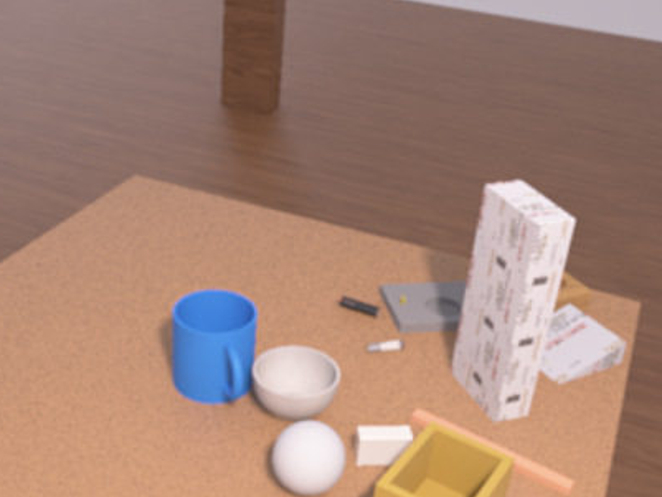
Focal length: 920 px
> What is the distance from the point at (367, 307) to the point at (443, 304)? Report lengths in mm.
103 mm
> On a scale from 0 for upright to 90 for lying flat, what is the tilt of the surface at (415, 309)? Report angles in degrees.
89°
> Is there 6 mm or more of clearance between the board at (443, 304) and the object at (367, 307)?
yes
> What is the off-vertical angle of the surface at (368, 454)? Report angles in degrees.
0°
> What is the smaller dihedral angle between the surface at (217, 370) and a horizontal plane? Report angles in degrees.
90°
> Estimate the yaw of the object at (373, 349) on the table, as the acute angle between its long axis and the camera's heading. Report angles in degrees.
68°
